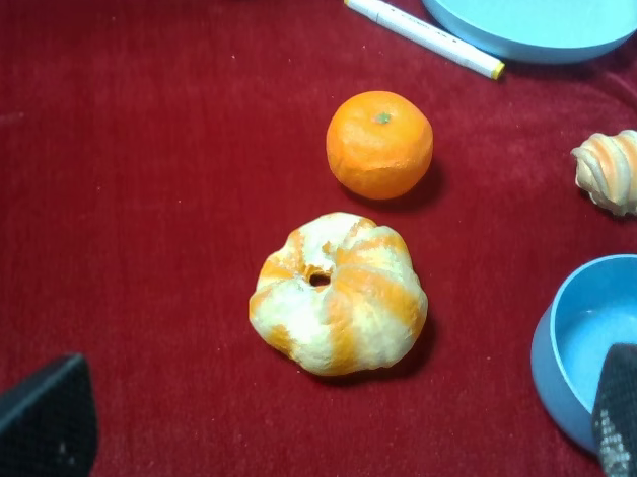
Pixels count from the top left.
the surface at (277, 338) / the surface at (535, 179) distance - 23 centimetres.
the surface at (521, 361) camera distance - 38 centimetres.
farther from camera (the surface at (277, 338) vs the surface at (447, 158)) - The surface at (447, 158).
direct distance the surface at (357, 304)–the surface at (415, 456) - 9 centimetres.
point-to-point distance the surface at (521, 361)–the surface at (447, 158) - 16 centimetres.
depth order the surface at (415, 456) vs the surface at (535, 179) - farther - The surface at (535, 179).
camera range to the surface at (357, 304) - 34 centimetres.
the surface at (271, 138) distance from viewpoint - 46 centimetres.
